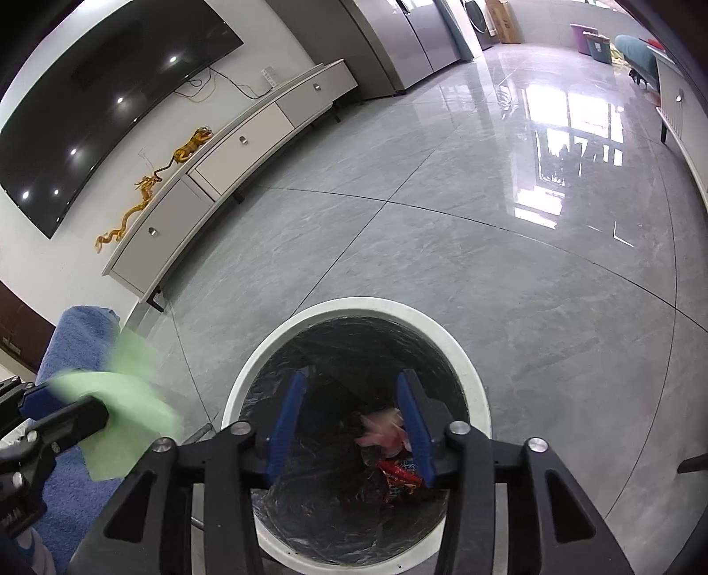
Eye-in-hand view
Query: At what distance from the camera does pixel (417, 259) appear?
Result: 0.588 metres
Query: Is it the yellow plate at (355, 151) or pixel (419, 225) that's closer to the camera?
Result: not in the image
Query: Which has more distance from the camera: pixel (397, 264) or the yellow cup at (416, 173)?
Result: yellow cup not found
Query: What depth does the camera see the bin at (465, 367) at?
Result: 0.176 metres
Query: Locate the pink wrapper and estimate the distance from the camera (meters).
Result: (380, 427), 0.341 metres
